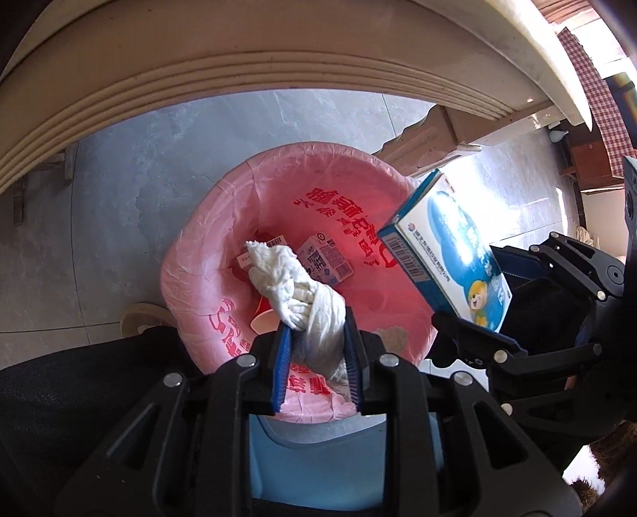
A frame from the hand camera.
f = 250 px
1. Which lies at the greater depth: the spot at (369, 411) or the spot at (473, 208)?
spot at (473, 208)
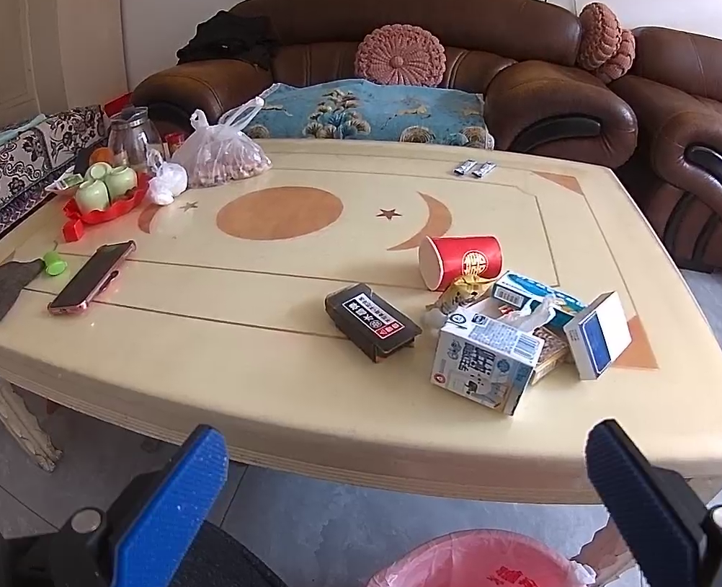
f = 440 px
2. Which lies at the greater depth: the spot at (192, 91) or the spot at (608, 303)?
spot at (192, 91)
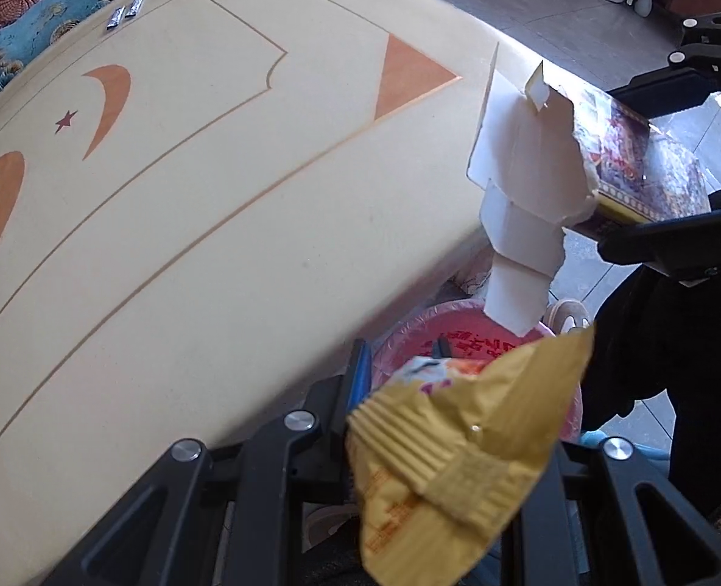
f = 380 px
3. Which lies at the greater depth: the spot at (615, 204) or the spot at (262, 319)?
spot at (262, 319)
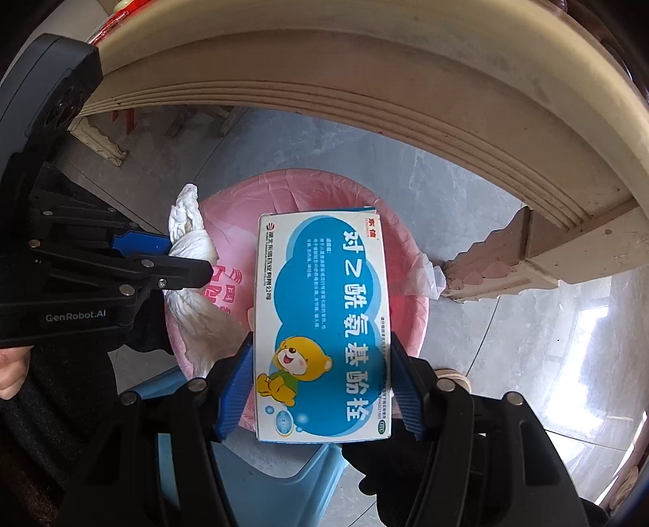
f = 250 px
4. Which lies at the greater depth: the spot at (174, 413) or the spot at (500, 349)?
spot at (500, 349)
